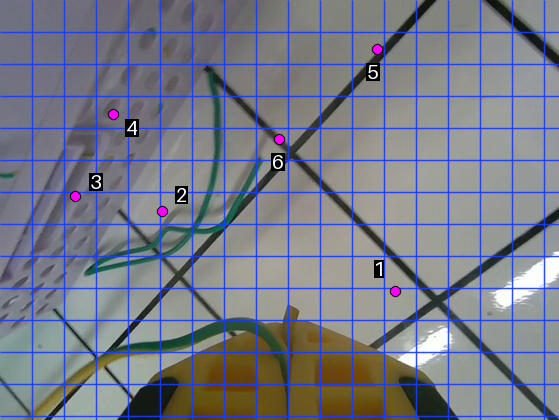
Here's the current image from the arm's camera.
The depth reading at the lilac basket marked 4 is 13.3 cm.
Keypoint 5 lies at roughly 15.0 cm from the camera.
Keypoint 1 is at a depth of 16.8 cm.
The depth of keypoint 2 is 19.9 cm.
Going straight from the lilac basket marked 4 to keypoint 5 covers 11.3 cm.
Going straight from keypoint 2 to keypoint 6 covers 8.1 cm.
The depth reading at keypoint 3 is 15.2 cm.
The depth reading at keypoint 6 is 17.1 cm.
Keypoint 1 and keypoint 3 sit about 15.5 cm from each other.
